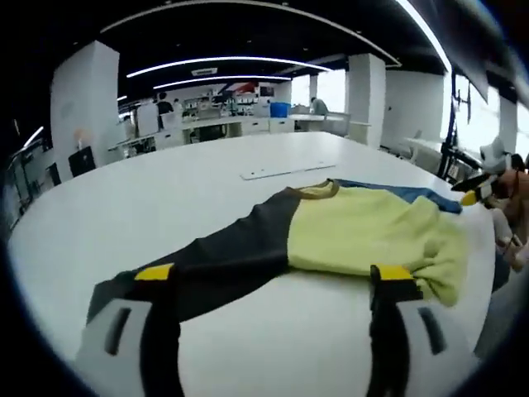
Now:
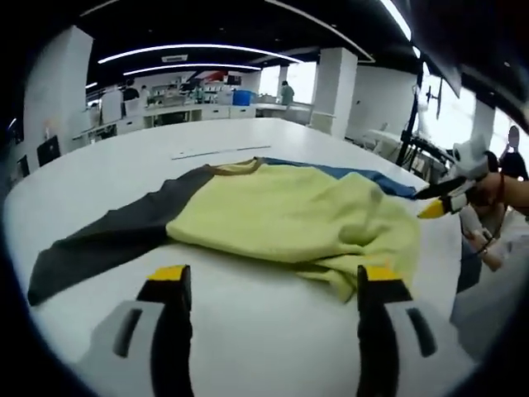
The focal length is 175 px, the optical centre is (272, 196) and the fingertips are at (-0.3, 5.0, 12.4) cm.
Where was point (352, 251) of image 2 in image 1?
[430, 263]
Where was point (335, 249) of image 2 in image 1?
[421, 262]
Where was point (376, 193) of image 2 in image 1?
[436, 212]
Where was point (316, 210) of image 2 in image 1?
[400, 231]
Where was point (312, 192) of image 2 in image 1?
[393, 214]
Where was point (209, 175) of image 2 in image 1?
[296, 199]
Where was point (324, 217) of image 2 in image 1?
[407, 237]
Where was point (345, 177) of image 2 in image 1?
[416, 200]
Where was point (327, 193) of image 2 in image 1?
[405, 216]
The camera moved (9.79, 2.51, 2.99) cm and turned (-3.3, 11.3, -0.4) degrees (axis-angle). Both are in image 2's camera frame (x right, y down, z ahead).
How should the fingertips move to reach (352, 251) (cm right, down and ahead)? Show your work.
In image 1: (430, 263)
Lens distortion: too large to triangulate
Depth ≈ 17.1 cm
Right of the camera ≈ 8.8 cm
Down from the camera ≈ 6.1 cm
Offset = (right, down, depth) - fingertips = (8.8, 6.1, 17.1) - (-0.3, 5.0, 12.4) = (9.1, 1.1, 4.7) cm
Would the fingertips close on that exact spot? no
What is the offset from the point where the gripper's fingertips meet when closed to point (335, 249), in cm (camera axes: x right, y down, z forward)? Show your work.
In image 1: (421, 262)
Lens distortion: too large to triangulate
Depth ≈ 16.3 cm
Right of the camera ≈ 6.3 cm
Down from the camera ≈ 5.4 cm
Offset = (right, down, depth) - fingertips = (6.3, 5.4, 16.3) - (-0.3, 5.0, 12.4) = (6.6, 0.4, 3.9) cm
Would the fingertips close on that exact spot? no
